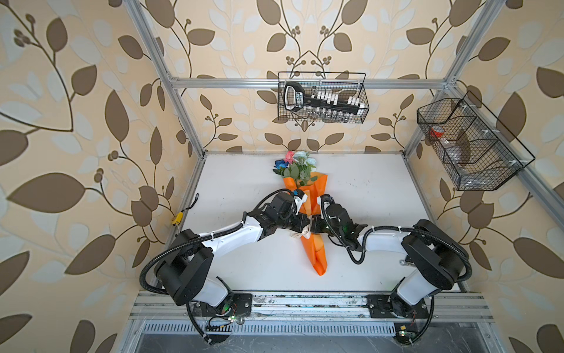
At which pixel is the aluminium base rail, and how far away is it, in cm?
(273, 315), 74.1 cm
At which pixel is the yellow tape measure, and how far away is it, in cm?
(178, 219), 99.1 cm
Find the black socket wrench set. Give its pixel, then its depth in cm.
(323, 103), 85.7 cm
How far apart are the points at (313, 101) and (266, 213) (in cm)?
47.9
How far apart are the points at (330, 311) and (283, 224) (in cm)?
34.9
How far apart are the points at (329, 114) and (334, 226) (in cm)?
45.9
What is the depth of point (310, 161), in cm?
111.6
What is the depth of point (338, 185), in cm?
110.6
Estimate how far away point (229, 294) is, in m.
0.657
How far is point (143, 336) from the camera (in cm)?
70.8
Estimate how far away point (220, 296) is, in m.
0.624
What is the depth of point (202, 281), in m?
0.461
